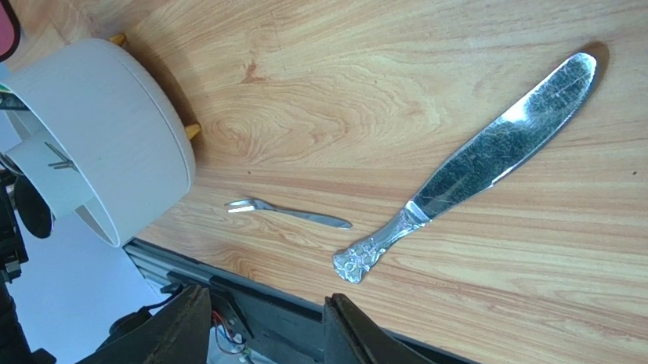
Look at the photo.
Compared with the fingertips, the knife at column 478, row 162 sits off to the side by 8.7cm to the right.
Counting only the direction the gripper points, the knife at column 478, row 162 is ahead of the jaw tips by 7.3cm.
